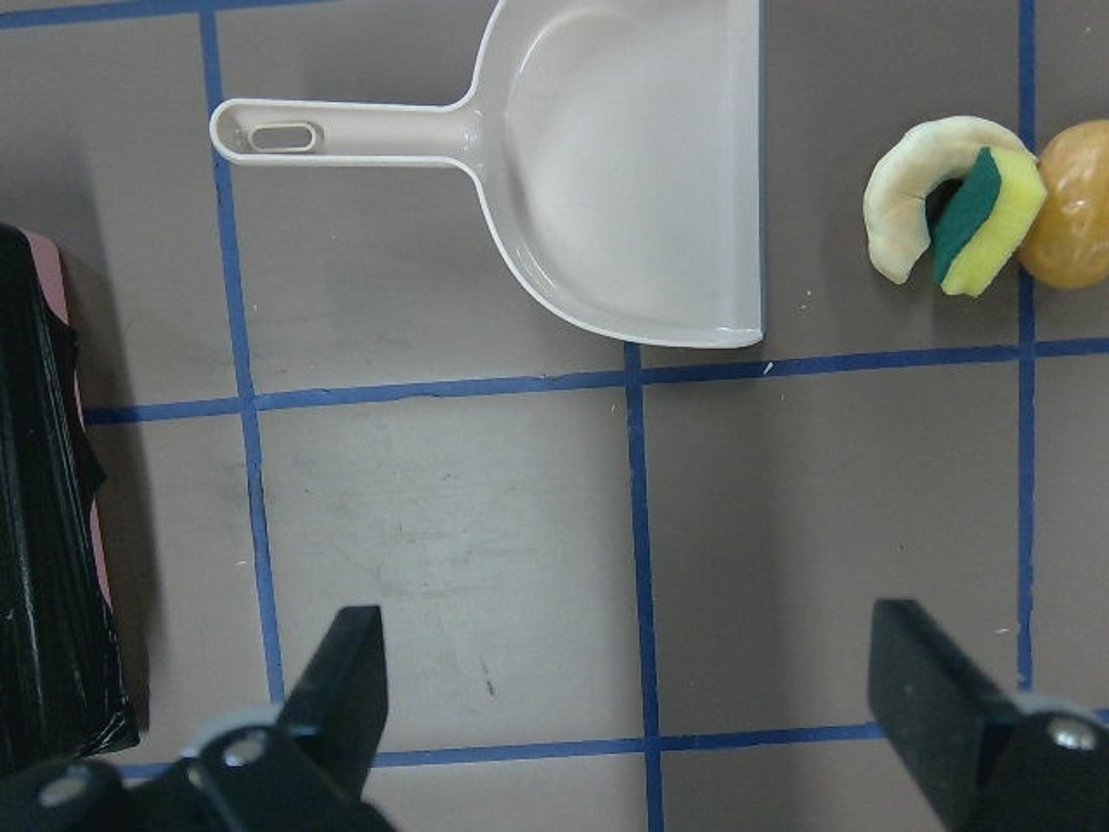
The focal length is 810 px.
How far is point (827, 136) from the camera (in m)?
0.47
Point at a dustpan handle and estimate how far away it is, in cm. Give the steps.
Pixel: (255, 130)
Edge pixels: (210, 132), (477, 134)
Size in the image = √((477 − 210)² + (134 − 132)²) = 267 px
Physical size ≈ 13.0 cm
Distance = focal length × physical size ÷ size in the image = 810 × 13.0 ÷ 267 = 39.4 cm
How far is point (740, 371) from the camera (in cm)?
49.1
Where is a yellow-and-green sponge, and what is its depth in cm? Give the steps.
Pixel: (988, 217)
Edge pixels: (944, 290), (1026, 153)
Size in the image = √((1026 − 944)² + (290 − 153)²) = 160 px
Physical size ≈ 8.4 cm
Distance = focal length × physical size ÷ size in the image = 810 × 8.4 ÷ 160 = 42.5 cm
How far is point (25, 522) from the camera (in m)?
0.43
